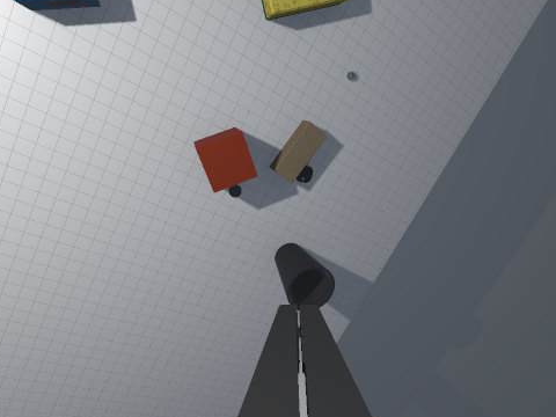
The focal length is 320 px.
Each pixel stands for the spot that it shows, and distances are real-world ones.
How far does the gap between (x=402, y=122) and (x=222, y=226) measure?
0.308 meters

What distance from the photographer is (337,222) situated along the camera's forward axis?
50.0 cm

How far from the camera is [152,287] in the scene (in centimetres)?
44.8

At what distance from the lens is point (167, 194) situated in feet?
1.354

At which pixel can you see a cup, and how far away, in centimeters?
(308,282), 46.3 centimeters

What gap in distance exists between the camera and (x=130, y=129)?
14.84 inches

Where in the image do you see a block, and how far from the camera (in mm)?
(226, 159), 364 mm

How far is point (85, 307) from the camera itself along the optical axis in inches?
16.94

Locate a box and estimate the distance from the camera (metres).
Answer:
(298, 151), 0.414 metres

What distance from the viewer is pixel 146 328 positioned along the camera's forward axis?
0.466 meters

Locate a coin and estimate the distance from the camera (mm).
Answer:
[235, 190], 435 mm

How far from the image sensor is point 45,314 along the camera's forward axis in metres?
0.419

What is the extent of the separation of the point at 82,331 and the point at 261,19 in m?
0.475

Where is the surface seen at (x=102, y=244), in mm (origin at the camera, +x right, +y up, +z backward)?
(-228, -48, -410)

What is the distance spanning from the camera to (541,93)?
148.9 centimetres

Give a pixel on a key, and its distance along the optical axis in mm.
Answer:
[305,174], 454 mm

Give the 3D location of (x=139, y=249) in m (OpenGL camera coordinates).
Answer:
(-0.187, -0.056, -0.426)
